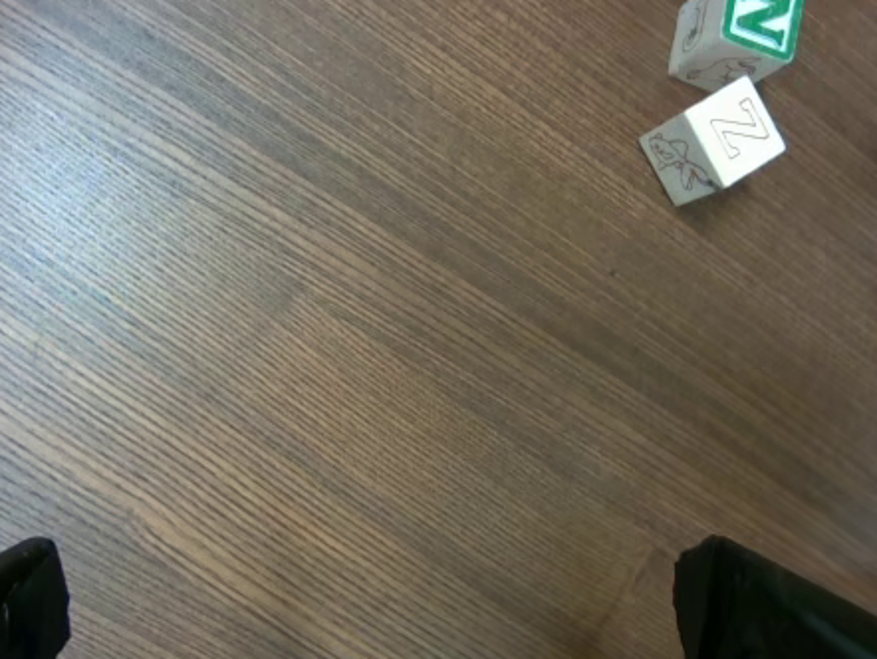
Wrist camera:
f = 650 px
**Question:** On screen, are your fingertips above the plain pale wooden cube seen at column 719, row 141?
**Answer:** No.

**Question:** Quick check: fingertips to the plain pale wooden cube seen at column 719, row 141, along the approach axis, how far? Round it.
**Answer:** 16 centimeters.

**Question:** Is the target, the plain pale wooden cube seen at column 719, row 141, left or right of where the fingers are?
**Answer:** Right.

